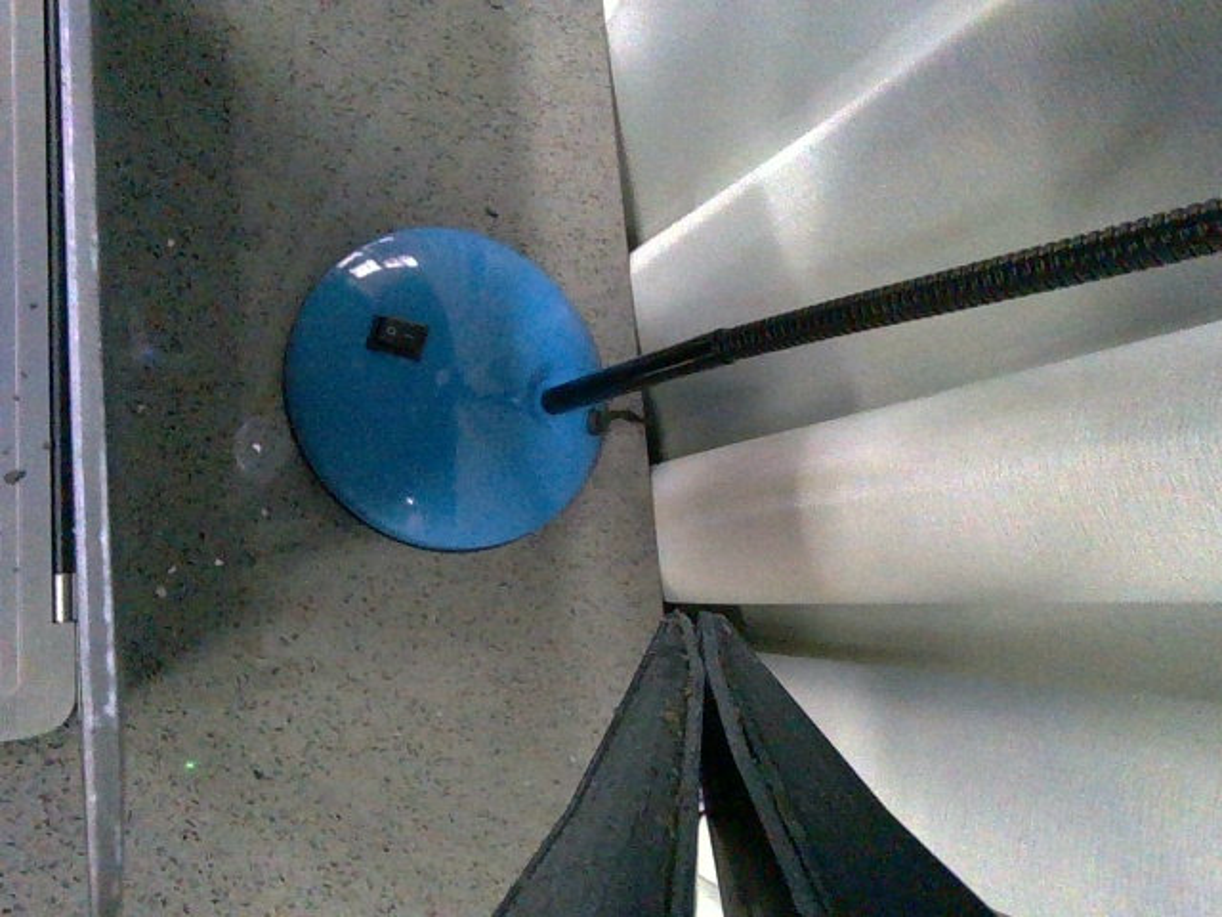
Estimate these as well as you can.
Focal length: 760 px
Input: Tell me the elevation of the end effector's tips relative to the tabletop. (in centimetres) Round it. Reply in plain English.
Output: The fingertips are 23 centimetres off the tabletop.
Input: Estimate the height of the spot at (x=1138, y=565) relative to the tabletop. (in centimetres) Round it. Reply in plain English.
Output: Relative to the tabletop, the height of the spot at (x=1138, y=565) is 22 centimetres.
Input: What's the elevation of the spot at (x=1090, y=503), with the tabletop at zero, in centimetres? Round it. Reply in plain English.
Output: Measured up from the tabletop, the spot at (x=1090, y=503) is at 21 centimetres.
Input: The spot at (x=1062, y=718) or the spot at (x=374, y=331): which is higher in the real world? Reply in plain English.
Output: Of the spot at (x=1062, y=718) and the spot at (x=374, y=331), the spot at (x=1062, y=718) is higher.
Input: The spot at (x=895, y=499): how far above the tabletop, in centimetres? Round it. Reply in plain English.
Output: Relative to the tabletop, the height of the spot at (x=895, y=499) is 15 centimetres.
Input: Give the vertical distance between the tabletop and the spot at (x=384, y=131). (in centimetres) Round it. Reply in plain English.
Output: Relative to the tabletop, the height of the spot at (x=384, y=131) is 0 centimetres.
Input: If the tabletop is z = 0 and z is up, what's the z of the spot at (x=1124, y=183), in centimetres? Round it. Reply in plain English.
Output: The spot at (x=1124, y=183) is 22 centimetres above the tabletop.
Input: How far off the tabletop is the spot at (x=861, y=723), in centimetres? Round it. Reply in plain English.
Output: The spot at (x=861, y=723) is 12 centimetres above the tabletop.
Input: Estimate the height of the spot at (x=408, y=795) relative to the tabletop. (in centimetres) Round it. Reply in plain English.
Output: The spot at (x=408, y=795) is 0 centimetres above the tabletop.
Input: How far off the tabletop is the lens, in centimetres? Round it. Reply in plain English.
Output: The camera is 31 centimetres above the tabletop.
